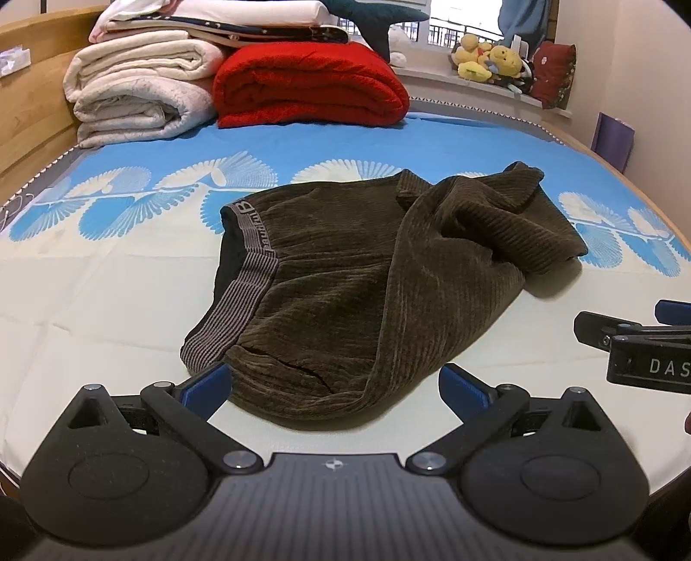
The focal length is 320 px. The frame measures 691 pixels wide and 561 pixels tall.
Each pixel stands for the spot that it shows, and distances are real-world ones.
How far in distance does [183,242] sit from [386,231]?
30.2 centimetres

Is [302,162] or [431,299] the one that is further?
[302,162]

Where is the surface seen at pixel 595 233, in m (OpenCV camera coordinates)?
(0.563, -0.127, 0.533)

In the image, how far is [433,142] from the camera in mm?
819

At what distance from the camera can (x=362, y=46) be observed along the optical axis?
2.717 ft

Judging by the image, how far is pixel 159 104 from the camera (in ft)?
2.472

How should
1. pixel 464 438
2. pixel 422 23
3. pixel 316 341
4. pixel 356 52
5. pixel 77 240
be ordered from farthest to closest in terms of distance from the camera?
pixel 422 23 > pixel 356 52 > pixel 77 240 > pixel 316 341 > pixel 464 438

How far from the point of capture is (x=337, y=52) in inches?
28.86

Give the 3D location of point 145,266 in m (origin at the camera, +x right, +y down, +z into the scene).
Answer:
(-0.276, -0.036, 0.403)

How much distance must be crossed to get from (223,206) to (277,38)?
0.664 metres

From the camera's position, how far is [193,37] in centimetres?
70.2

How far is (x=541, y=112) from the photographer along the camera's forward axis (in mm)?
1195

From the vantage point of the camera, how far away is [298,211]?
47.9 centimetres

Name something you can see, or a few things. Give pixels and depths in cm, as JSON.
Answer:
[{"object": "bed", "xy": [108, 311], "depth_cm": 33.7}]

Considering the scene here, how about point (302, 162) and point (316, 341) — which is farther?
point (302, 162)

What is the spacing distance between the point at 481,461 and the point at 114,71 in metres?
1.239

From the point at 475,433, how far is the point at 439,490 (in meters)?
0.023

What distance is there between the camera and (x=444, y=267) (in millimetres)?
371
